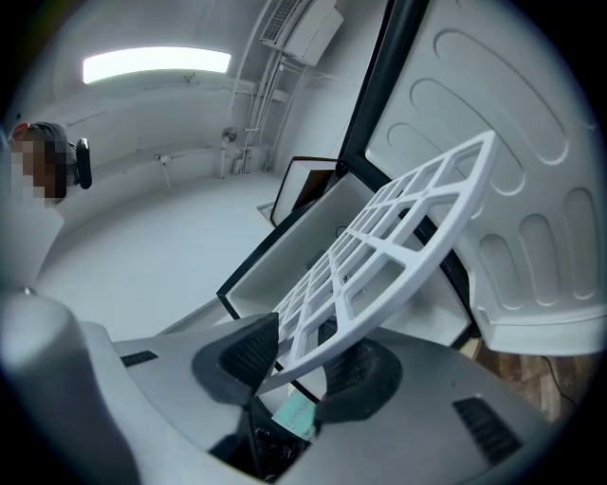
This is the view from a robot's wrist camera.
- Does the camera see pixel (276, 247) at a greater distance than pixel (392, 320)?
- no
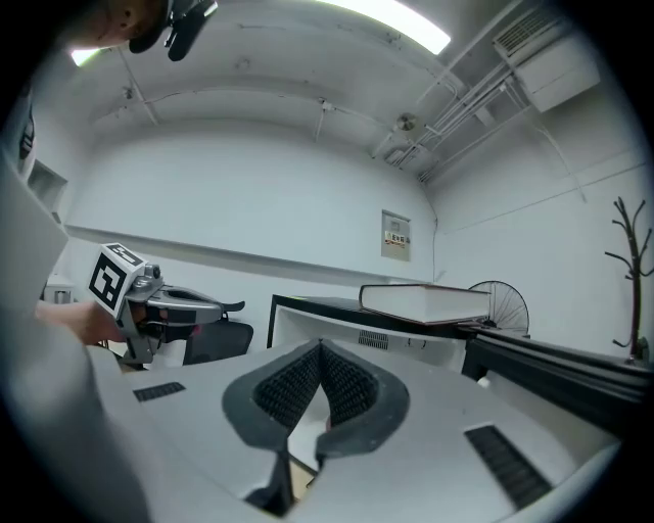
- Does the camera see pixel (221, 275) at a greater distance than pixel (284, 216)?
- no
